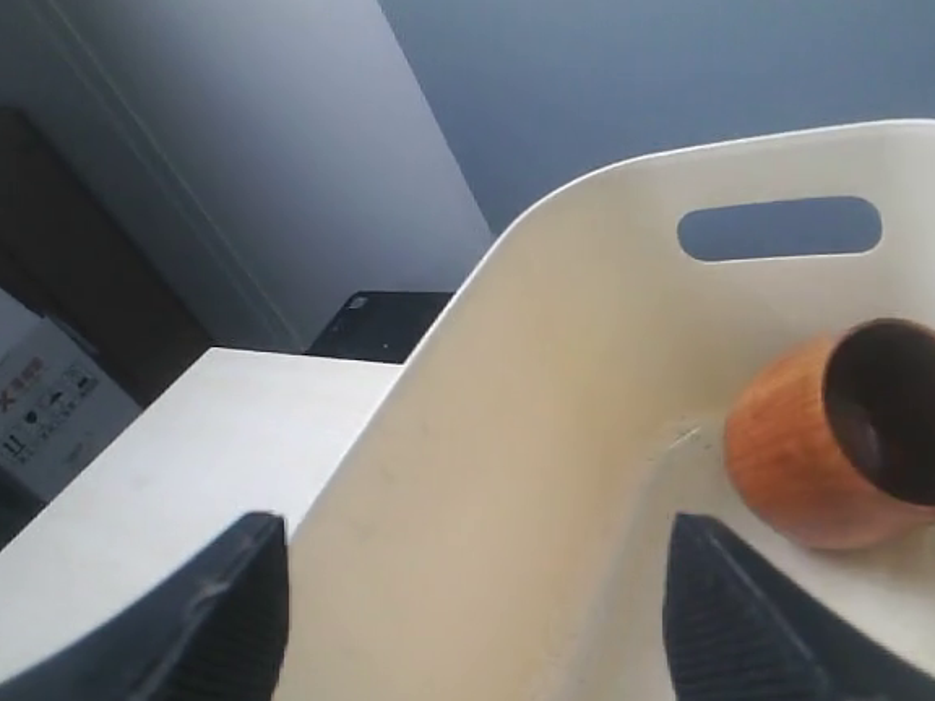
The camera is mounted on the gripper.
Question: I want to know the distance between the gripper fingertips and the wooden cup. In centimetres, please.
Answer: 24.9

